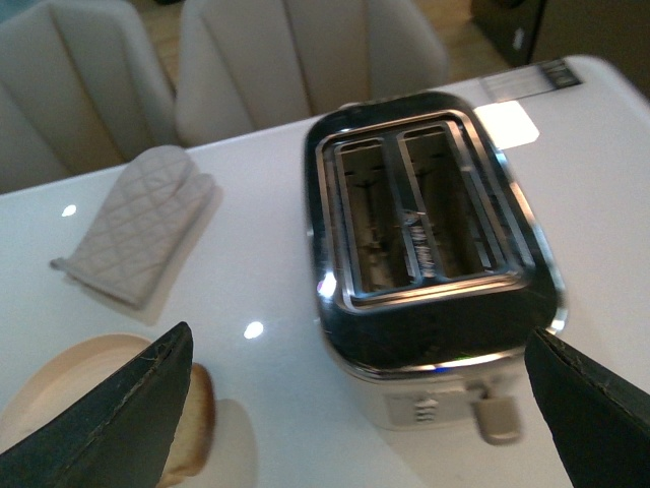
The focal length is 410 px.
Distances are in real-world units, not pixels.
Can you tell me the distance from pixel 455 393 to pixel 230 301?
31.5cm

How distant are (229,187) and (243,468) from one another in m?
0.385

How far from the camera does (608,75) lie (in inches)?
23.94

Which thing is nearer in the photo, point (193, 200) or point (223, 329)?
point (223, 329)

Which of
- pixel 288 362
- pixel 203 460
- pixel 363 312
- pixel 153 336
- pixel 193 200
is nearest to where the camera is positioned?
pixel 363 312

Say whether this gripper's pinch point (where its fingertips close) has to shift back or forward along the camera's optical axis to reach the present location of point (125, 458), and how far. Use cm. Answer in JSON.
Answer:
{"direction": "back", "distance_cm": 2.9}

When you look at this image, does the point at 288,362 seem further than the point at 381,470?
Yes

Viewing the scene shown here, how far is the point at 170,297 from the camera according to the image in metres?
0.516

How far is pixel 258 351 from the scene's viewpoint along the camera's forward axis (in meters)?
0.453

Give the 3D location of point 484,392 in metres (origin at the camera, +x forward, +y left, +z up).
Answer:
(0.259, -0.103, -0.093)

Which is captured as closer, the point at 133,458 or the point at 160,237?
the point at 133,458

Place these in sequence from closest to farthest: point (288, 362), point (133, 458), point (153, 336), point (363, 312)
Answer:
point (133, 458), point (363, 312), point (288, 362), point (153, 336)

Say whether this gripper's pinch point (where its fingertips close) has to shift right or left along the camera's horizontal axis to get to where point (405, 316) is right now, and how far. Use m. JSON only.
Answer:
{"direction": "right", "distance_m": 0.041}

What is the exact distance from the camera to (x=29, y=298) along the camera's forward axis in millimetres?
557

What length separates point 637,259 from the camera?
43.6cm

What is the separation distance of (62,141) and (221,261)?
591 millimetres

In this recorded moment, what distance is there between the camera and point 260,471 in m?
0.382

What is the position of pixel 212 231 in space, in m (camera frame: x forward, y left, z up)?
(0.567, 0.157, 0.024)

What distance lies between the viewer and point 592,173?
513 mm

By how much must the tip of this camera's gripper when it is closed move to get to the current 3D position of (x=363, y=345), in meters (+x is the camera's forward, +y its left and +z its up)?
(0.137, -0.014, -0.034)

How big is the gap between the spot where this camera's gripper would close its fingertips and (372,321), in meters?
0.147

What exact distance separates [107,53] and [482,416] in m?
0.858

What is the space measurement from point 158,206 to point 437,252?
44.4cm

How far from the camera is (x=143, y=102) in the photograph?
0.774m

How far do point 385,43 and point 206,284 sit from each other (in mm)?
539

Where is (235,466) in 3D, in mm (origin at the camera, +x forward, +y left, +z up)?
(389, 87, -210)

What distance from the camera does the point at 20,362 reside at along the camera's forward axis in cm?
49.8
